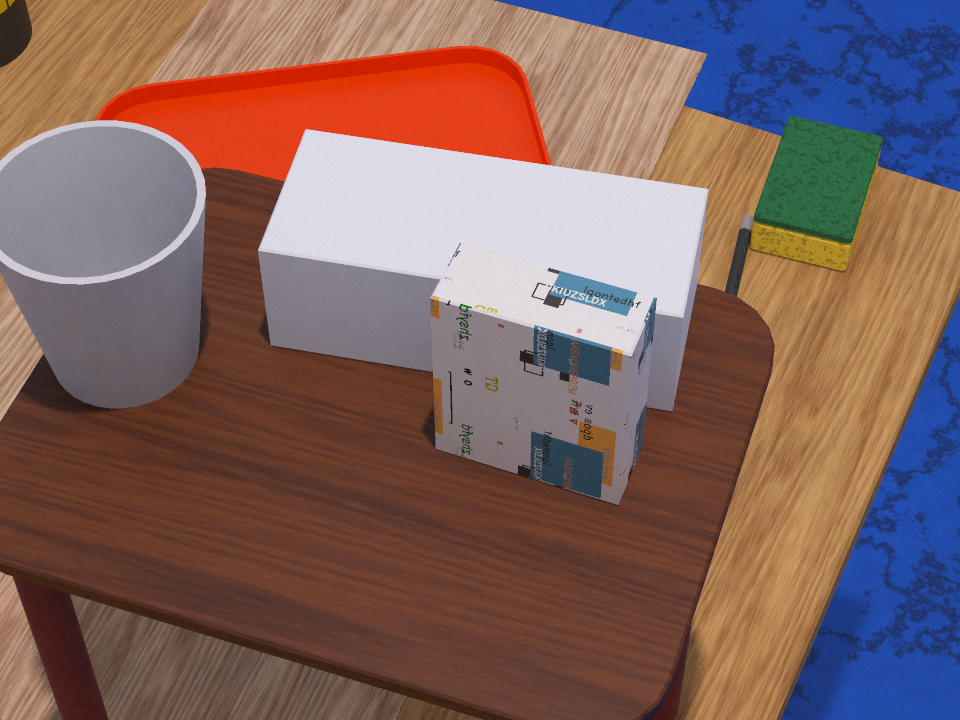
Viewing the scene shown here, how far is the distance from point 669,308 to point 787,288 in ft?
1.58

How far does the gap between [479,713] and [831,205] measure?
58.2 cm

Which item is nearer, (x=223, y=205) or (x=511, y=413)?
(x=511, y=413)

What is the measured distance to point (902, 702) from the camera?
1.87 meters

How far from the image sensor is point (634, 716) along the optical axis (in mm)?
632

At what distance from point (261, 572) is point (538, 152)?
1.922ft

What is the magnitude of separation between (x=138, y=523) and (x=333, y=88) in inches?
23.99

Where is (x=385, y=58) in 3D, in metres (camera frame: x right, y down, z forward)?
(-0.061, -0.193, 1.245)

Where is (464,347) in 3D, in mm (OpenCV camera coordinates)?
(-5, -4, 650)

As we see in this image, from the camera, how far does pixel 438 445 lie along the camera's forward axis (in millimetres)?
698

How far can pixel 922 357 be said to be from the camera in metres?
1.10

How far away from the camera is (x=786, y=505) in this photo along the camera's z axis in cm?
104.0

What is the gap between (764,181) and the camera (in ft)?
3.92

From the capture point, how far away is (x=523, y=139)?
1.21 metres

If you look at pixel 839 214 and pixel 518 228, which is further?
pixel 839 214

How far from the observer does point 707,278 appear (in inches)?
45.07
